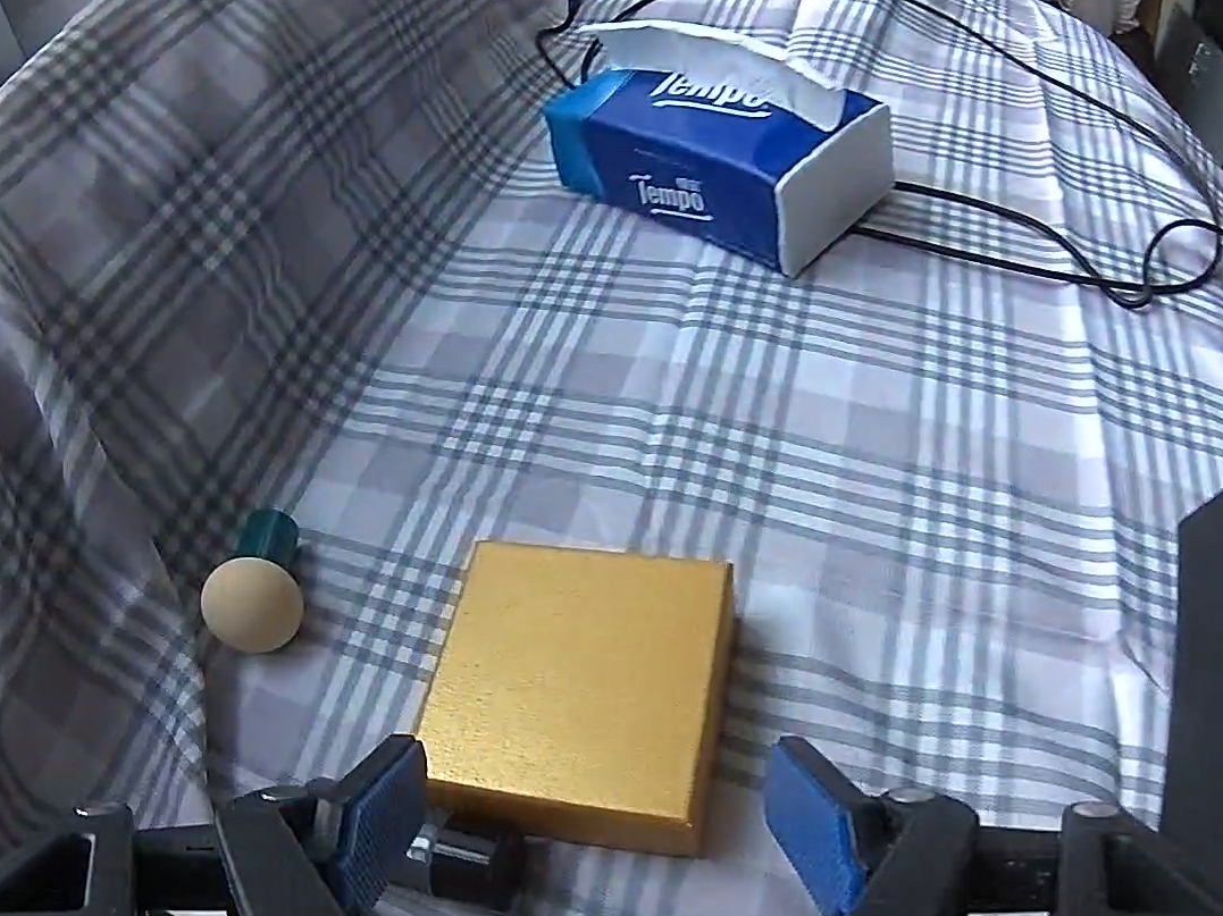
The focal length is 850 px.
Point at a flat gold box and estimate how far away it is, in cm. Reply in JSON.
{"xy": [589, 690], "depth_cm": 23.9}
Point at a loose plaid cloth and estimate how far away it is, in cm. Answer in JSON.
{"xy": [112, 269], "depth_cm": 28.0}
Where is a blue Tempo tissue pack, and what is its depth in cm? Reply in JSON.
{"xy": [721, 156], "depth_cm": 35.2}
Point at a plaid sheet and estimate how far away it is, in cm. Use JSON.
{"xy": [874, 451], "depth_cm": 31.5}
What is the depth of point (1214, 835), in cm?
18.1
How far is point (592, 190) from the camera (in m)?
0.44
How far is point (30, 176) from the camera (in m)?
0.25
